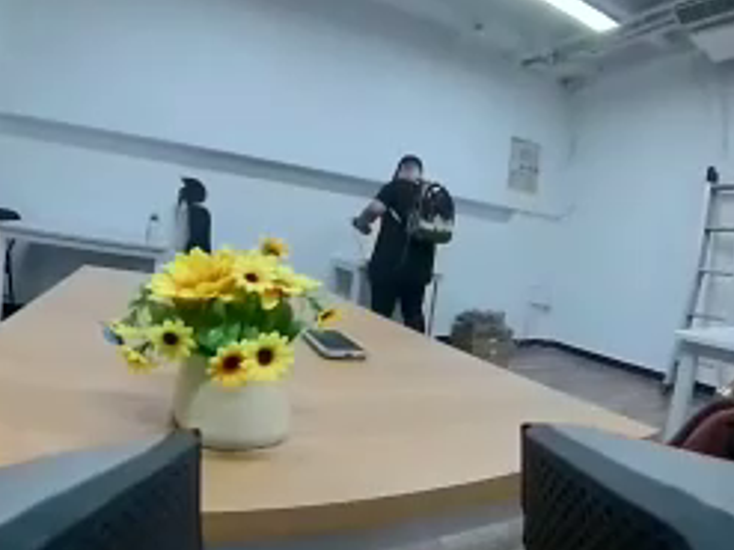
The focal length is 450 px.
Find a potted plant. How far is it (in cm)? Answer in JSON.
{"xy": [224, 319], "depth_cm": 34.1}
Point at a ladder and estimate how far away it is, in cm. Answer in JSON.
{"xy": [717, 239], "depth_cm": 321.9}
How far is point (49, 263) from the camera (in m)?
2.885
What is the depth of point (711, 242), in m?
3.253
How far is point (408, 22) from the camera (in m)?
3.965
